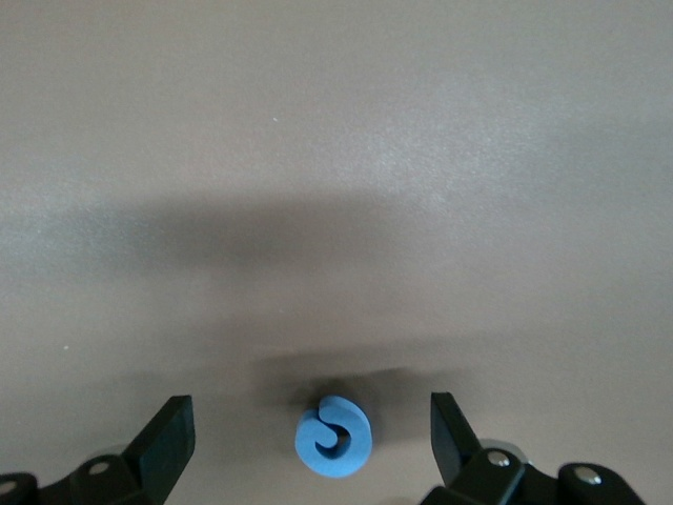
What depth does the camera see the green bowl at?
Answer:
This photo doesn't show any green bowl.
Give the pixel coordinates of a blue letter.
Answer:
(x=333, y=437)
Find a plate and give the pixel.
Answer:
No plate in view, so I can't say.
